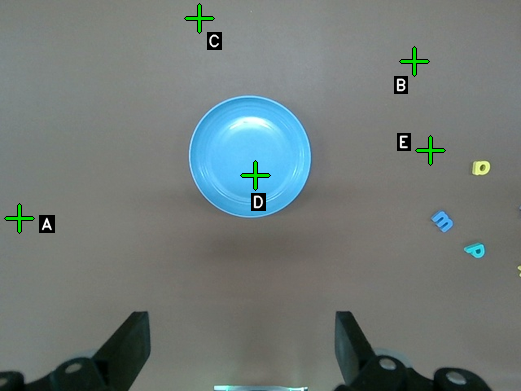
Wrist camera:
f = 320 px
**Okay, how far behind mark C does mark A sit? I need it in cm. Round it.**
roughly 8 centimetres

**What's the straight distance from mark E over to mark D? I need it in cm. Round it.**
roughly 30 centimetres

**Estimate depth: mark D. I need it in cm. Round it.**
roughly 54 centimetres

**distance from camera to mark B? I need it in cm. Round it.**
roughly 50 centimetres

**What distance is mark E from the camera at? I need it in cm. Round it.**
roughly 53 centimetres

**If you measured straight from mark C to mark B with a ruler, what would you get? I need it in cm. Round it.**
roughly 35 centimetres

